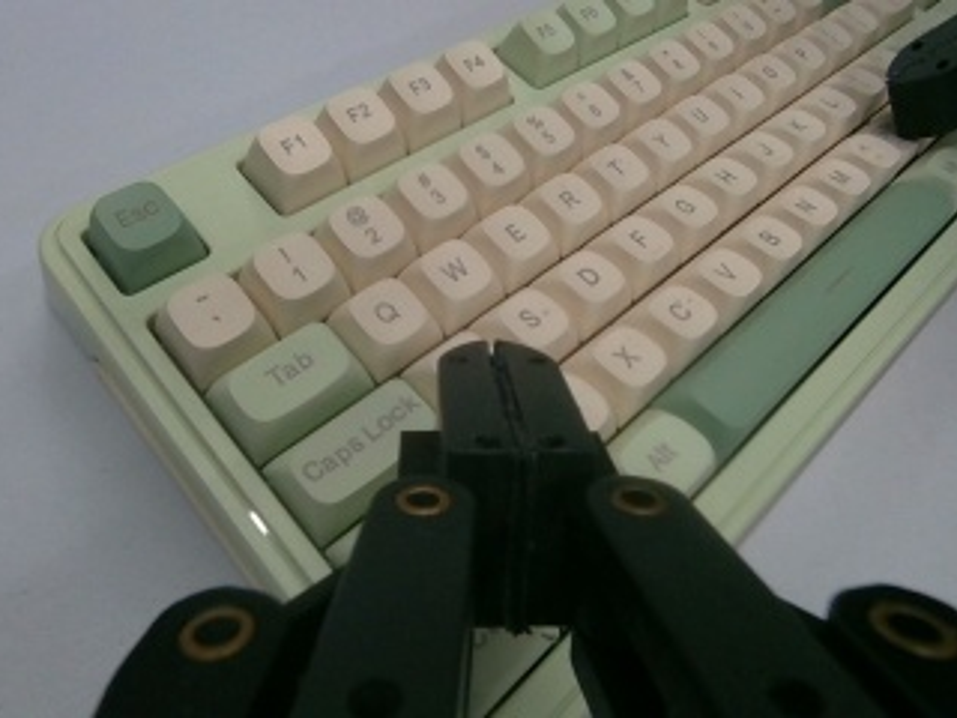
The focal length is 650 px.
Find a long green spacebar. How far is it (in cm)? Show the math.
Location: (713, 405)
Endpoints: (760, 303), (817, 360)
Span in the image = √((817 - 760)² + (360 - 303)²) = 81 px
Physical span ≈ 1.7 cm
Depth = focal length × physical span / span in the image = 650 × 1.7 / 81 = 13.6 cm
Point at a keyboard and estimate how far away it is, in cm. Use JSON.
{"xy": [620, 189], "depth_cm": 16.1}
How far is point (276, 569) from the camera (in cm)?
11.0
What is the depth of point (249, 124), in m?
0.205
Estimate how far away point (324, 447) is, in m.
0.116
